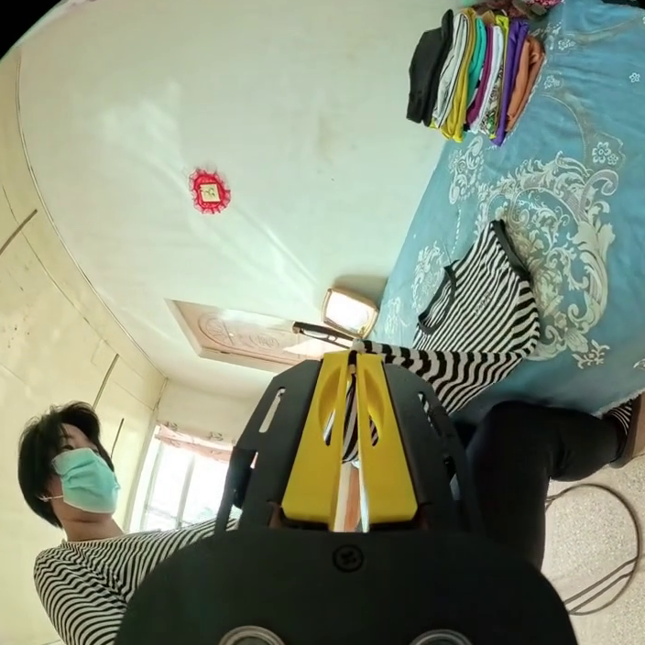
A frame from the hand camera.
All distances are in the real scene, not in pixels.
> Distance of the point at [174, 454] relative to the point at [210, 237]? Round it. Don't use digits.
eleven feet
> Distance of the point at [174, 180] relative to the point at [256, 262]? Round it. Don't use digits.
two feet
> Distance of the point at [406, 472] relative to the point at [198, 405]? Round it. Don't use digits.
thirteen feet
> The point at [210, 237] — depth? Round it. Don't use digits.
four feet
